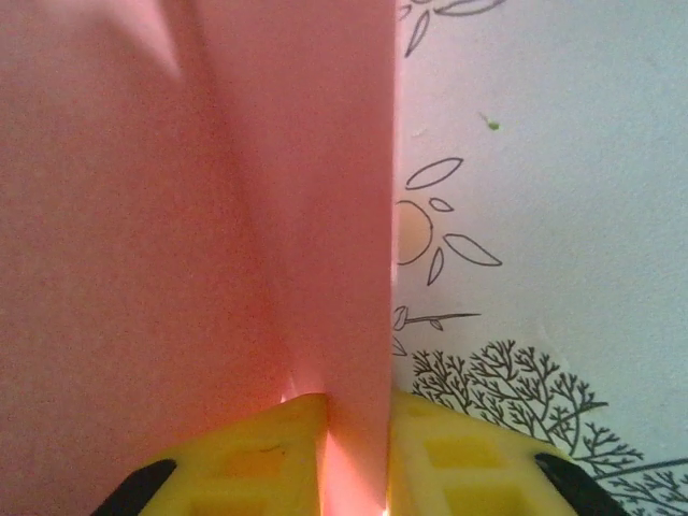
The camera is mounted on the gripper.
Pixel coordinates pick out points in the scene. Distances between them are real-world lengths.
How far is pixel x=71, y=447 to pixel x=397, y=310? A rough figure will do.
~0.08 meters
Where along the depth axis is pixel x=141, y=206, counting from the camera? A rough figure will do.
~0.09 meters
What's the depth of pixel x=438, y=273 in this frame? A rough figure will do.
~0.08 meters
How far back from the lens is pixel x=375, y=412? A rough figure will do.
~0.09 meters
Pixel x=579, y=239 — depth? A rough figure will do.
~0.06 meters
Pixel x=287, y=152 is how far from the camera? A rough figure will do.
~0.09 meters
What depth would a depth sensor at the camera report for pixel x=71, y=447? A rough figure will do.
~0.09 meters
